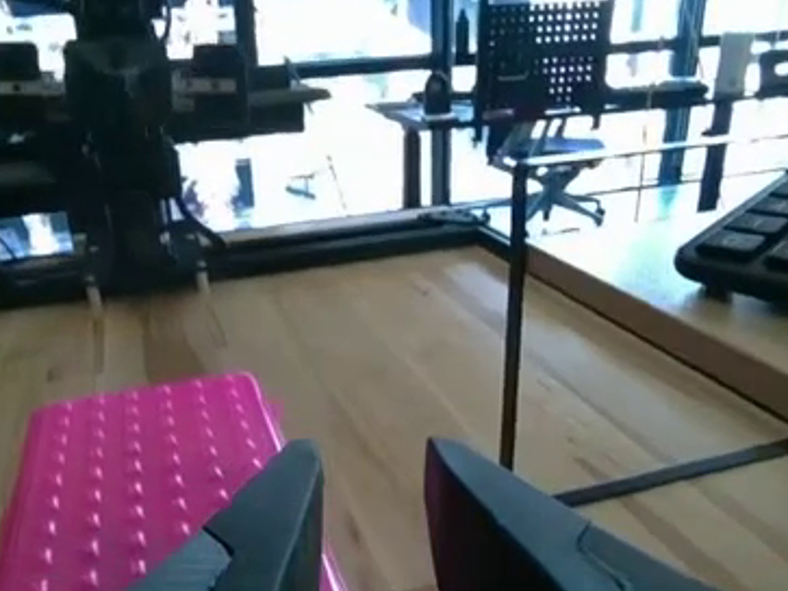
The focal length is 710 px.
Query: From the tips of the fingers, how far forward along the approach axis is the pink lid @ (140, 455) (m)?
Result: 0.181m.
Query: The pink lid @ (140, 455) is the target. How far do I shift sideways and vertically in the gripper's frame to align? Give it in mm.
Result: 89mm left, then 100mm down.
